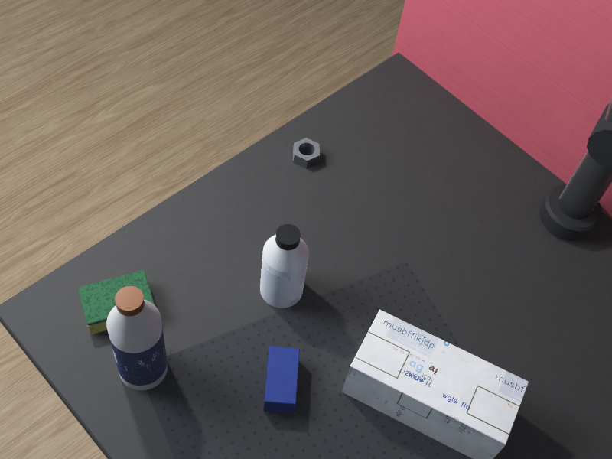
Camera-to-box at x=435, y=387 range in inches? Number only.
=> 36.4
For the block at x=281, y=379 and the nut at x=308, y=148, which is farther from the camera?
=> nut
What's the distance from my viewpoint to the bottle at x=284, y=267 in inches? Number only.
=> 38.4
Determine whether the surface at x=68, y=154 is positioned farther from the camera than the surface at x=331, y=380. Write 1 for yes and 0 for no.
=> 1
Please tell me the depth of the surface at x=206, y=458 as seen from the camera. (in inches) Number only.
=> 36.8
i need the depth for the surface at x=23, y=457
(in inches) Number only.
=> 69.8
